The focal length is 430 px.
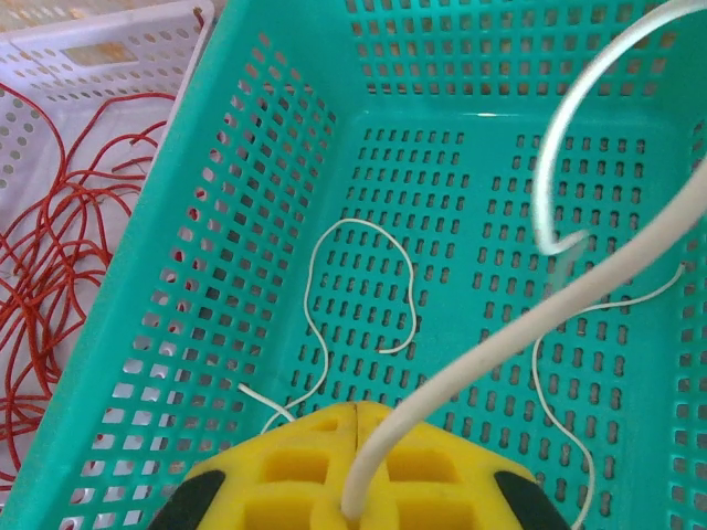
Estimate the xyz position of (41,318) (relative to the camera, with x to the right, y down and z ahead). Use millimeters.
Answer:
(-241, 44, 326)

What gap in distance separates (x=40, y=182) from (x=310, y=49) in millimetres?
300

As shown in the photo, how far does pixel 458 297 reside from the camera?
237mm

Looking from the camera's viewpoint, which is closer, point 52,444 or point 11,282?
point 52,444

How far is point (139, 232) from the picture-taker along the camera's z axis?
188 millimetres

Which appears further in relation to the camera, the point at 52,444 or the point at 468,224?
the point at 468,224

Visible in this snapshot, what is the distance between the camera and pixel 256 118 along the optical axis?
0.775 ft

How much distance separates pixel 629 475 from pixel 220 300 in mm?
206

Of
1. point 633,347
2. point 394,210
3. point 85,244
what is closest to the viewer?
point 633,347

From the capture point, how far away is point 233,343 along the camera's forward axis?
0.246 metres

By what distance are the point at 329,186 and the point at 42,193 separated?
0.927 ft

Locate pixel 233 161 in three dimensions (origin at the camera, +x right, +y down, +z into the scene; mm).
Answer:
(-64, -52, 223)

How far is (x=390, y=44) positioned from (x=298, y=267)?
0.144m

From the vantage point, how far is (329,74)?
26.7 centimetres

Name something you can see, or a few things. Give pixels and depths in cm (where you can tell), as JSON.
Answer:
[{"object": "white cable", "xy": [552, 310]}, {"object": "teal basket", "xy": [221, 276], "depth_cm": 22.7}]

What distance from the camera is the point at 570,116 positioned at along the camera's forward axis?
0.243m

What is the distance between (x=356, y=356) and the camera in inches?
9.57

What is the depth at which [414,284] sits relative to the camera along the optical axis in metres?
0.247
